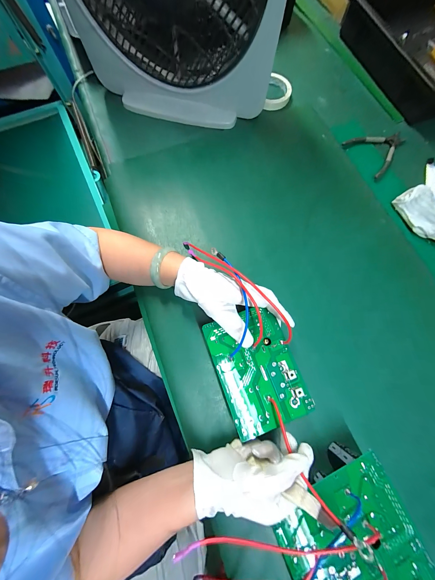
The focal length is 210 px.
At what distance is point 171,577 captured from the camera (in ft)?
1.365

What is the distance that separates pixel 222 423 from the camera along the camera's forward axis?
0.320 metres

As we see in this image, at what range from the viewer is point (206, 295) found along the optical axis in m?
0.299

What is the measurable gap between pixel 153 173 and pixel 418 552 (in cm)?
70.9

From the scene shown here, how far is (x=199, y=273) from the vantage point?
318mm

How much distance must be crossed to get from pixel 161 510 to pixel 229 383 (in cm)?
16.3

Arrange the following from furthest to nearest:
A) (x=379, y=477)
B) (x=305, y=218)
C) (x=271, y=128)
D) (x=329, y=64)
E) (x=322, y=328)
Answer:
(x=329, y=64), (x=271, y=128), (x=305, y=218), (x=322, y=328), (x=379, y=477)

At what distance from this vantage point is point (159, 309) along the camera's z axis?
36.5 cm

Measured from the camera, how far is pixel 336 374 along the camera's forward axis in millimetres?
350

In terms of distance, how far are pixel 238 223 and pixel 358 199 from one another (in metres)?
0.256

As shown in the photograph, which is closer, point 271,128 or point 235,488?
point 235,488

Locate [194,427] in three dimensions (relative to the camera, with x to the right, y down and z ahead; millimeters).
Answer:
(-35, 208, 321)

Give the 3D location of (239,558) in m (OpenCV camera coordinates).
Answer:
(0.031, 0.371, 0.293)

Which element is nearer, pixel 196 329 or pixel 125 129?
pixel 196 329

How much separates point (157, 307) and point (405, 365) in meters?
0.422

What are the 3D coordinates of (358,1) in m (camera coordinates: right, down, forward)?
(0.330, -0.674, 0.495)

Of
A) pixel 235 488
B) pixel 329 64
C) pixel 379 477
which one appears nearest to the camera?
pixel 235 488

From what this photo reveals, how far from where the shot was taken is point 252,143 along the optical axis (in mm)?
465

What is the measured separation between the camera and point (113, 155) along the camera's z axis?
1.481ft

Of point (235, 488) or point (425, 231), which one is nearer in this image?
point (235, 488)

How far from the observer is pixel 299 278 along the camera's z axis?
40.7 cm

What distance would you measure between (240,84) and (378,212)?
1.234 feet

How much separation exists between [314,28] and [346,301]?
0.746 m
